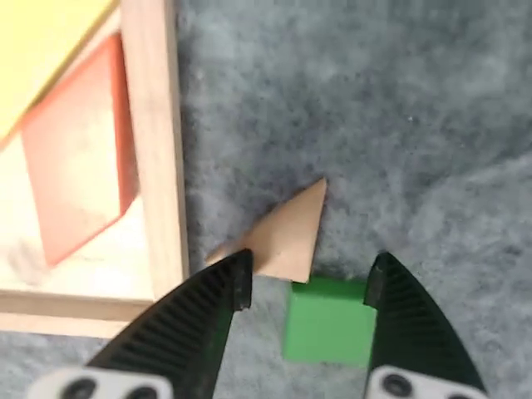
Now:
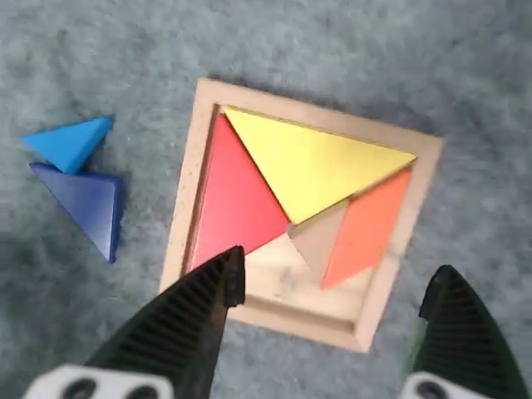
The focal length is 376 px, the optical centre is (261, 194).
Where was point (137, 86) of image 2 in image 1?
out of view
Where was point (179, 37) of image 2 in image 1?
out of view
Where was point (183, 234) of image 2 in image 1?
out of view
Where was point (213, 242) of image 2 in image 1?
out of view
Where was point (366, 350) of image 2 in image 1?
hidden
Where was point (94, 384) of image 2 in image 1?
on the gripper
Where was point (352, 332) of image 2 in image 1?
hidden
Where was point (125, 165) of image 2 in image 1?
out of view
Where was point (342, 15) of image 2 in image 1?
out of view
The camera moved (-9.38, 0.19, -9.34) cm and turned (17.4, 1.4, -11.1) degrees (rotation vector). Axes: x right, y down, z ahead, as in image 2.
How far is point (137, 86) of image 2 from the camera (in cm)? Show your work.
Same point in image 1: out of view, so can't triangulate
Depth by eye: about 20.5 cm
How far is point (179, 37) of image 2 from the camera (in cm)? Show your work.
Same point in image 1: out of view, so can't triangulate
Depth by eye: about 19.4 cm
